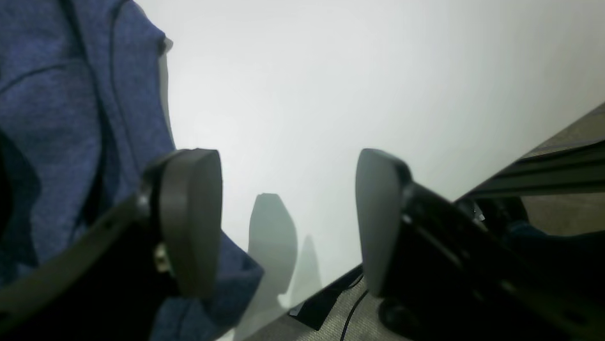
> please estimate depth for the point at (333, 279)
Report lengths in cm.
about 16.7 cm
> the depth at the point at (170, 64)? Report lengths in cm.
about 17.9 cm
> How far from the camera would you say the point at (174, 12) is? Report lengths in cm.
about 18.2 cm
